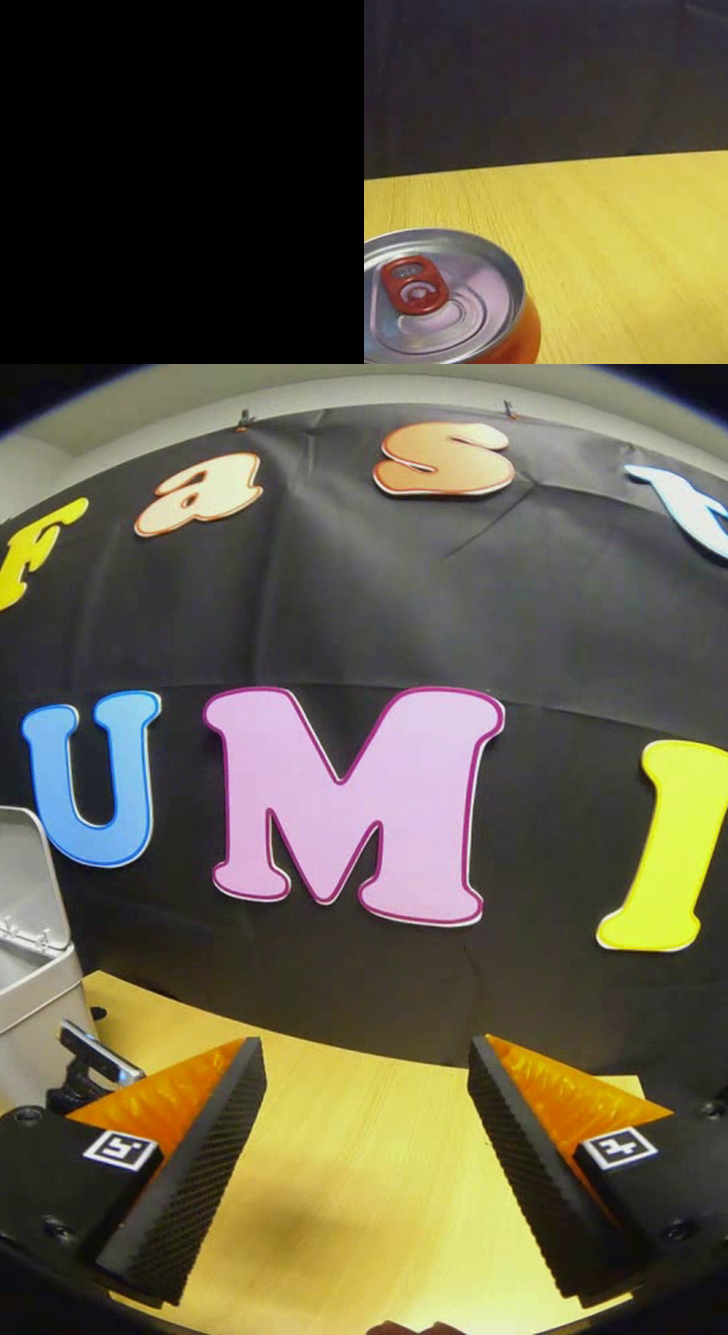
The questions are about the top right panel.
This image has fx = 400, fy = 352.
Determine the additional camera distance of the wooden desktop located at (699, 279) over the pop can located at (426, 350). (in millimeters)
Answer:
Roughly 241 mm.
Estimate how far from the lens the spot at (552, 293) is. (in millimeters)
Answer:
That's 296 mm.
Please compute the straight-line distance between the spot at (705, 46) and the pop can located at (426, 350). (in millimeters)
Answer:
Straight line: 510 mm.
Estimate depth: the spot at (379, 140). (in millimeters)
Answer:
402 mm, roughly.
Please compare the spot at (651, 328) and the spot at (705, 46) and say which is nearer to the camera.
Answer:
The spot at (651, 328) is closest.
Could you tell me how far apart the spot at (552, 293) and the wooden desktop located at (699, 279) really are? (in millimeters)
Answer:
That's roughly 136 mm.
